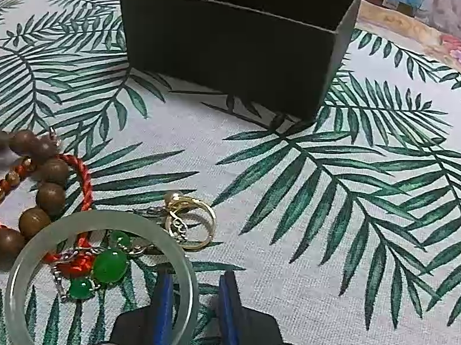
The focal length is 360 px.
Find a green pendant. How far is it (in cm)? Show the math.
Pixel: (110, 264)
Endpoints: (105, 284), (114, 248)
Apparent span = √((114 − 105)² + (284 − 248)²) = 37 px
True span ≈ 1.4 cm
Distance from the camera = focal length × true span ÷ apparent span = 360 × 1.4 ÷ 37 = 13.6 cm
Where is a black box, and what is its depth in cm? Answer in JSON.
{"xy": [254, 27], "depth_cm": 16.6}
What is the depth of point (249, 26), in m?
0.17
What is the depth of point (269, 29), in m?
0.16
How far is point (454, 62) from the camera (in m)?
0.90
